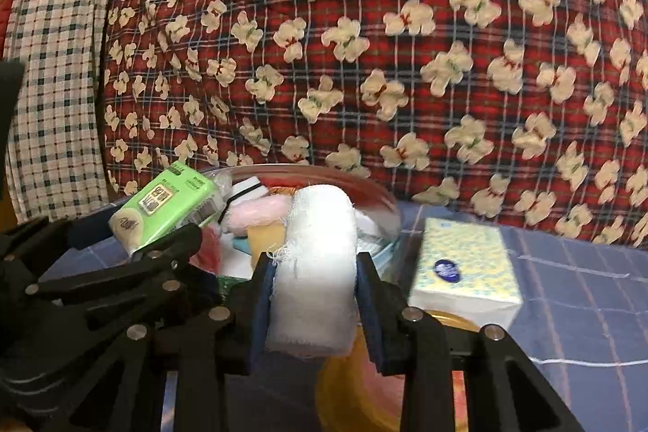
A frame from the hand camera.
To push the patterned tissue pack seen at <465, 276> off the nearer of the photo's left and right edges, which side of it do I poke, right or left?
left
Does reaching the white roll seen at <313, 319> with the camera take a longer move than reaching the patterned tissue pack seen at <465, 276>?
no
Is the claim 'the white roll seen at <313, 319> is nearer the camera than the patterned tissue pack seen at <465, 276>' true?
yes
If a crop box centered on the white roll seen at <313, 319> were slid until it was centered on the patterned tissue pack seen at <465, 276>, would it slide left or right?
right
